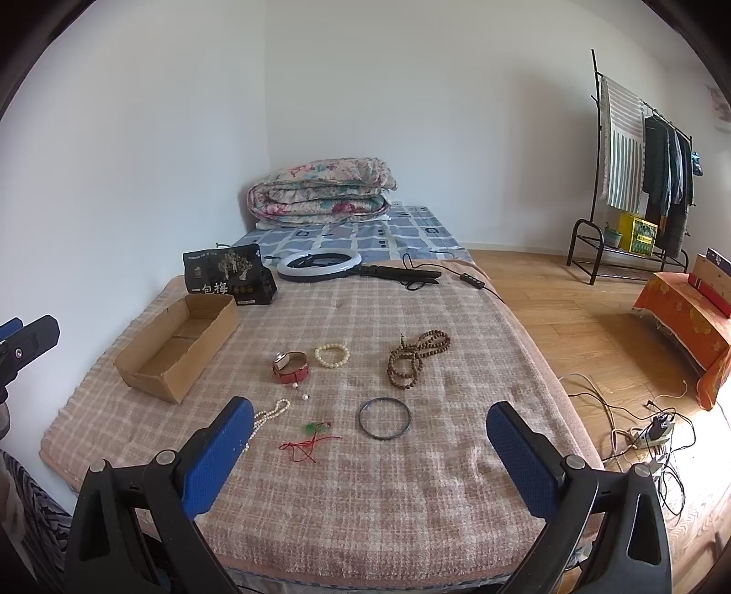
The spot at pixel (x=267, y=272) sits 62.2 centimeters from the camera.
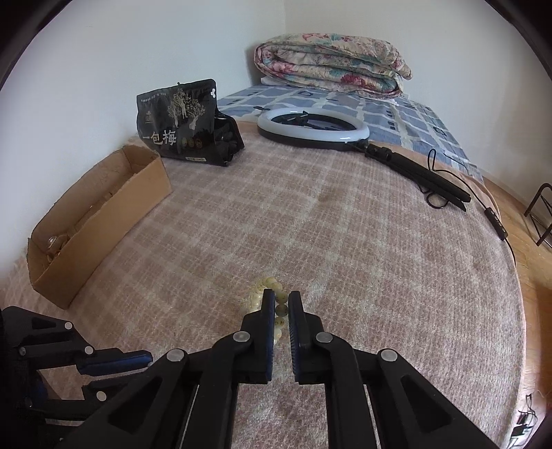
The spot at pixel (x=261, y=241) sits 22.2 centimeters from the camera.
